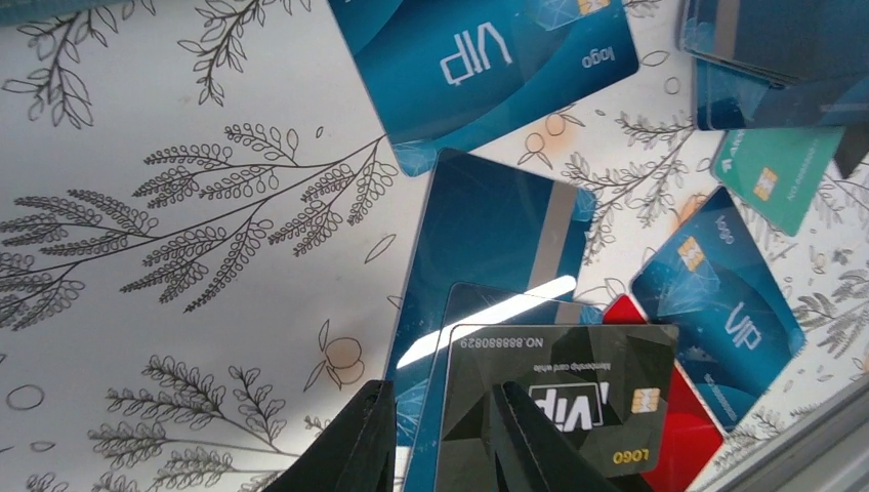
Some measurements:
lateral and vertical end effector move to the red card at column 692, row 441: 9.6 cm to the right, 6.8 cm down.
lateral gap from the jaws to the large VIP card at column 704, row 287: 9.5 cm to the right.
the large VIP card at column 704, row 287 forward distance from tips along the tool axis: 6.9 cm.
